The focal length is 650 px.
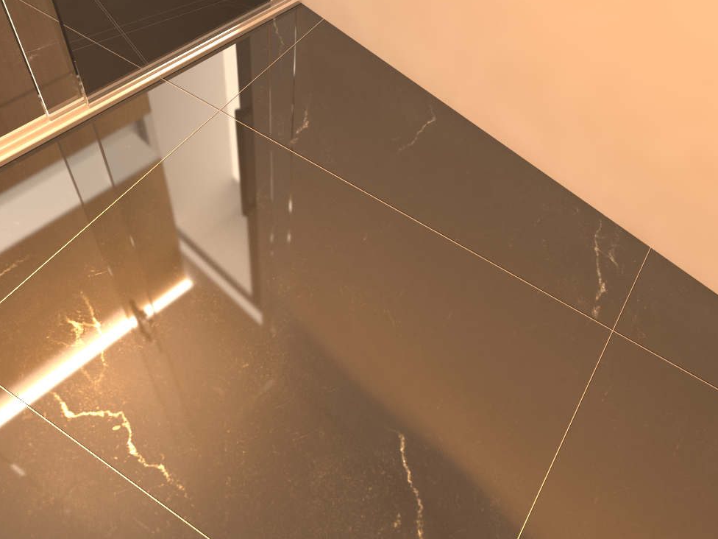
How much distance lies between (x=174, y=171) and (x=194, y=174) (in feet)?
0.19

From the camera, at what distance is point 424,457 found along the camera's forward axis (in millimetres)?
1516

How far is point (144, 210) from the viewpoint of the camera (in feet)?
5.93

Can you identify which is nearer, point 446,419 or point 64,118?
point 446,419

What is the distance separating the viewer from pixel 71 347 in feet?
5.15

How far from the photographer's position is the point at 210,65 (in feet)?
7.05

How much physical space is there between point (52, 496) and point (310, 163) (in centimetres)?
111

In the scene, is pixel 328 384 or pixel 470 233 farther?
pixel 470 233

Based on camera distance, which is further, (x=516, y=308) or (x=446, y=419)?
(x=516, y=308)

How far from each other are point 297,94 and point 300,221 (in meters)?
0.51

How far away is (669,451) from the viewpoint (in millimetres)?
1588

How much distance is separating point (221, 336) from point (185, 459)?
1.02 feet

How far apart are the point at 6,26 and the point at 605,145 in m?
1.92

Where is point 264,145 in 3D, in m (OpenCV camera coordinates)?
(-0.29, -0.38, 1.99)

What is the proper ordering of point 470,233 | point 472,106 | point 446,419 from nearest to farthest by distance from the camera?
point 446,419 < point 470,233 < point 472,106

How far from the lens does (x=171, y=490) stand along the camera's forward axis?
1.41 meters

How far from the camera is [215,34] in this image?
2164 mm

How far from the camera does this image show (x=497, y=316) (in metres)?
1.75

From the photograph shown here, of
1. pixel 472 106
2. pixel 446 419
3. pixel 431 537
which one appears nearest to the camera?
pixel 431 537

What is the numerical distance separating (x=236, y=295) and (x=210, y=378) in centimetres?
24

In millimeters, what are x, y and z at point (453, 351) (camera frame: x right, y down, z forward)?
(243, 211, 1673)

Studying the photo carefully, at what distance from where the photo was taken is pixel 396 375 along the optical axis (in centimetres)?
162

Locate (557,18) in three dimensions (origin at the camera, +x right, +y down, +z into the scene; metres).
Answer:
(0.52, -0.65, 1.70)
